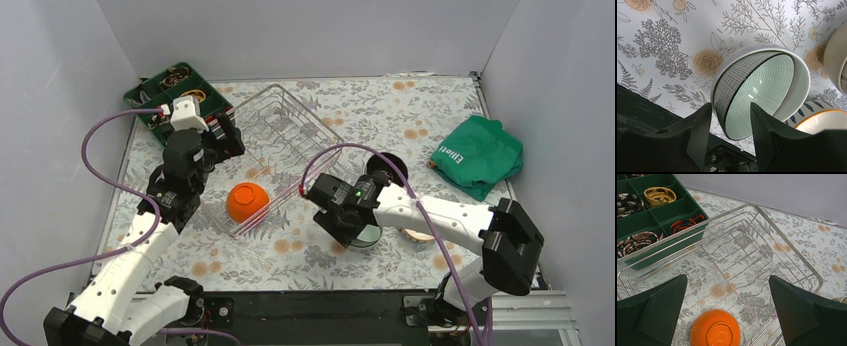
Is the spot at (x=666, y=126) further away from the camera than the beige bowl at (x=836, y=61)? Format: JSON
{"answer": true}

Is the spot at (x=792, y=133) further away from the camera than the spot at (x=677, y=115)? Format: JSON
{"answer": false}

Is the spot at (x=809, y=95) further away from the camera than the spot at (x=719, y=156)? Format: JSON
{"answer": false}

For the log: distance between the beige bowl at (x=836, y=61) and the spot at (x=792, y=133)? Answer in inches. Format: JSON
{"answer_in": 5.7}

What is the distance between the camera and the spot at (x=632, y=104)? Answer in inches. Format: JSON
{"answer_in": 8.6}

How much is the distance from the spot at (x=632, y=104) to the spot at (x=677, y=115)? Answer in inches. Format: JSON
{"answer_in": 2.8}

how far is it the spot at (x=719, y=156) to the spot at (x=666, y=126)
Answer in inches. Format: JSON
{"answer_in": 6.0}

